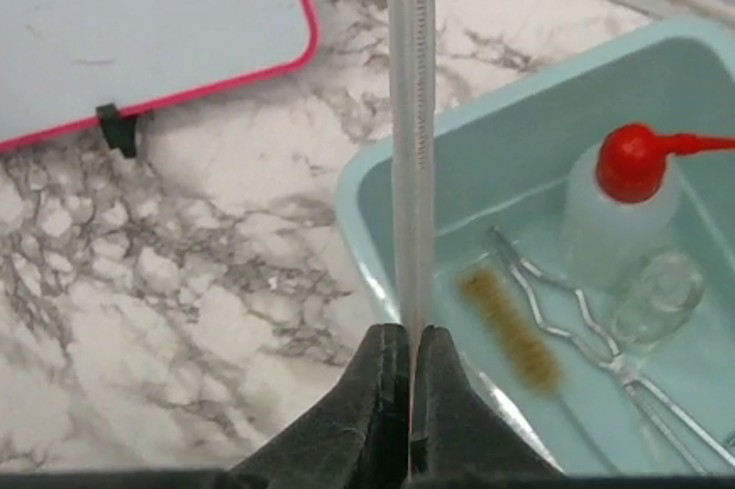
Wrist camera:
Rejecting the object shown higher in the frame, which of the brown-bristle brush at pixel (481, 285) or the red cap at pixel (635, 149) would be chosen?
The brown-bristle brush

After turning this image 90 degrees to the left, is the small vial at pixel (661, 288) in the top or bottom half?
Top

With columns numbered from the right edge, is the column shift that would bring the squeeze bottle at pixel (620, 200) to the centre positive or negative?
Positive

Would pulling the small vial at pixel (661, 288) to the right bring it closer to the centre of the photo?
No

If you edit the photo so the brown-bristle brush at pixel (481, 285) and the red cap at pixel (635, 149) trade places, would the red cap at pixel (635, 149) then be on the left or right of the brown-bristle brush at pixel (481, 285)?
Left

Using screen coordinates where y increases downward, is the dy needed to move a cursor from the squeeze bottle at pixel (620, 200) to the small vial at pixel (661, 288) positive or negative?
Positive

